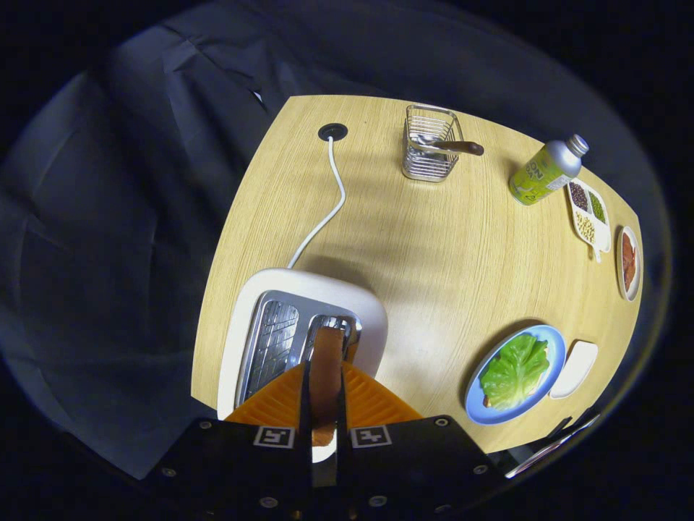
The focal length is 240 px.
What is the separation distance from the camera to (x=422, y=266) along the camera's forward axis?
1.095ft

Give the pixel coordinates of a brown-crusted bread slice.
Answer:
(327, 362)

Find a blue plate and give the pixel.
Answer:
(551, 347)

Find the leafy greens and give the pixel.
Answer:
(515, 370)

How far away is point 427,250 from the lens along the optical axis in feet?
1.11

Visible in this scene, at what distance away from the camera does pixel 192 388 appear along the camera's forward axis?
1.105 ft

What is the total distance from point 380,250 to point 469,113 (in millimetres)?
450

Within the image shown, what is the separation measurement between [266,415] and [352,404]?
40 millimetres

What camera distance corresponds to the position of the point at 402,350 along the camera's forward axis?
0.31 metres

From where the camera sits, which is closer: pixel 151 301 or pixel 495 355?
pixel 495 355

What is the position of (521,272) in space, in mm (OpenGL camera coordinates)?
(284, -18, -307)

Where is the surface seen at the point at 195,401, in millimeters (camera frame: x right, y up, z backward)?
(-496, -545, -534)

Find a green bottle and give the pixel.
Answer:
[543, 174]

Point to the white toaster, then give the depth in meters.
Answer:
[361, 304], 0.168 meters

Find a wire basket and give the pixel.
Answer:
(430, 145)

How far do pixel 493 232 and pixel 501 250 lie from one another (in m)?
0.03

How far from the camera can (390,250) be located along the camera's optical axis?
34.5 centimetres

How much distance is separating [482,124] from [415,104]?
0.22 metres

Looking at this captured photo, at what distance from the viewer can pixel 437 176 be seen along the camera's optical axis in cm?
32.9

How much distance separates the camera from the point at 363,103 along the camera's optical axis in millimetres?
412

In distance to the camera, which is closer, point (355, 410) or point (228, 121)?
point (355, 410)

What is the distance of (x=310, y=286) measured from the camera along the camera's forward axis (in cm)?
17.8

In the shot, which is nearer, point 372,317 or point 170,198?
point 372,317
